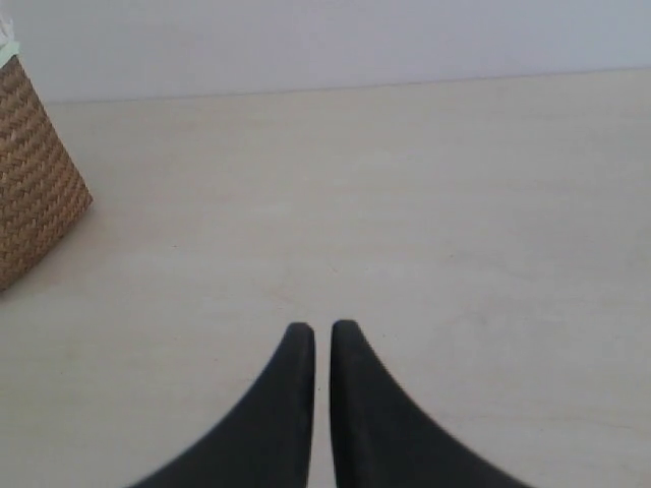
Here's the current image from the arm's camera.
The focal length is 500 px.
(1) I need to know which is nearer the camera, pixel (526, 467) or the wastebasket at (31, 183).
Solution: pixel (526, 467)
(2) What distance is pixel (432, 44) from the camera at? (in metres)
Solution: about 0.613 m
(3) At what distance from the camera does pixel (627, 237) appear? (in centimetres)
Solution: about 37.7 cm
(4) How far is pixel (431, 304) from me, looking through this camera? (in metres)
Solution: about 0.354 m
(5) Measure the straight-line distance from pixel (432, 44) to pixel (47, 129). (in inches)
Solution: about 17.1 in
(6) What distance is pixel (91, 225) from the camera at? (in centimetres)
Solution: about 50.3 cm
